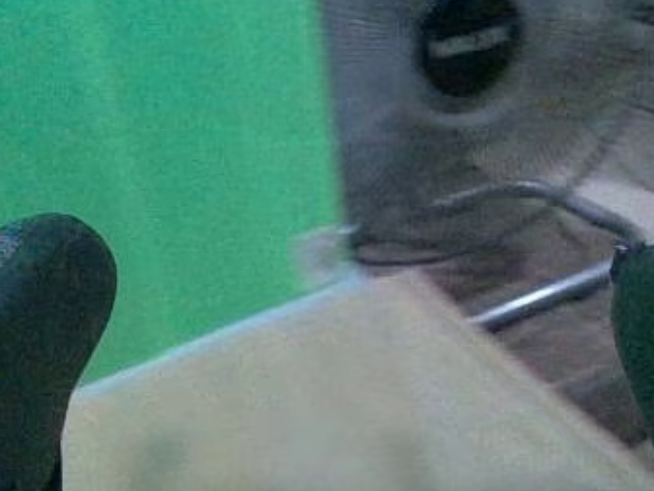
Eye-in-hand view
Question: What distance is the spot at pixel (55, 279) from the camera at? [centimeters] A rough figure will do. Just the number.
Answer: 8

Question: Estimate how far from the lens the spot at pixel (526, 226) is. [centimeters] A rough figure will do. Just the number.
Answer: 82

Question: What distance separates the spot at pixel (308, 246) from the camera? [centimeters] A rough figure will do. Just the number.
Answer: 34

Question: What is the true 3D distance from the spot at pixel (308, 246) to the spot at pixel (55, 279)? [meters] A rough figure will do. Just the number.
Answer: 0.26

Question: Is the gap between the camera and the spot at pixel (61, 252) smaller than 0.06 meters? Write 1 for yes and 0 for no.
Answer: 0

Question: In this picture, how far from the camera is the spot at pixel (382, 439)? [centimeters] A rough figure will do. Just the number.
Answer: 28

